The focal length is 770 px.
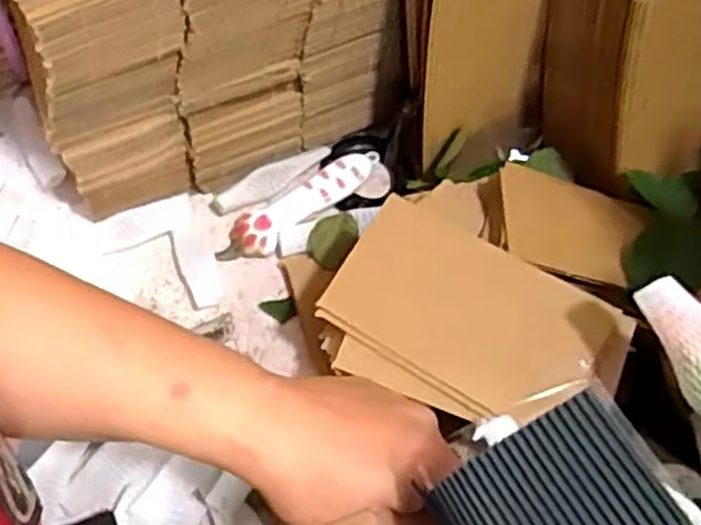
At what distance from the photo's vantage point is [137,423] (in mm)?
304

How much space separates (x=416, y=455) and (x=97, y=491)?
221mm

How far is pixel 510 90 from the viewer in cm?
52.5

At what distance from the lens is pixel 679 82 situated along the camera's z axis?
0.46m

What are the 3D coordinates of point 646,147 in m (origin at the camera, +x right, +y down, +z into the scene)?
(0.178, -0.070, 0.486)

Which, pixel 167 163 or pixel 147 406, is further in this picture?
pixel 167 163

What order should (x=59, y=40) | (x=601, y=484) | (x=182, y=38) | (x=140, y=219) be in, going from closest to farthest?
(x=601, y=484) → (x=59, y=40) → (x=182, y=38) → (x=140, y=219)

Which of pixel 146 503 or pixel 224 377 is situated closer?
pixel 224 377

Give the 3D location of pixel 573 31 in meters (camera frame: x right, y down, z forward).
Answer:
(0.133, -0.140, 0.477)

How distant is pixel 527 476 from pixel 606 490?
24mm

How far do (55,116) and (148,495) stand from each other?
22.8 centimetres

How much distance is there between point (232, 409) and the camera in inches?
12.17

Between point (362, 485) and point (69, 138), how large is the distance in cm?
27.6

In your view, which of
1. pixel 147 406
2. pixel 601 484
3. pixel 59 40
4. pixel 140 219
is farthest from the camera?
pixel 140 219

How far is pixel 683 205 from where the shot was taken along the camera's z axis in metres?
0.49

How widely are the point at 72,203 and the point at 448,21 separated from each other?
29.4 cm

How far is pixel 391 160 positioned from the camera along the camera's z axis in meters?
0.58

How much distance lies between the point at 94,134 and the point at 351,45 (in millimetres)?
174

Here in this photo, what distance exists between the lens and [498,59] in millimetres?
499

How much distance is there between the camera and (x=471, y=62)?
0.49 metres

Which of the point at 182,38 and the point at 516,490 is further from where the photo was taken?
the point at 182,38

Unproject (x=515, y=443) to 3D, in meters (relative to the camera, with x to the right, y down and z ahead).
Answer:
(0.055, 0.061, 0.271)

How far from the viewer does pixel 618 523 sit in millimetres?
258
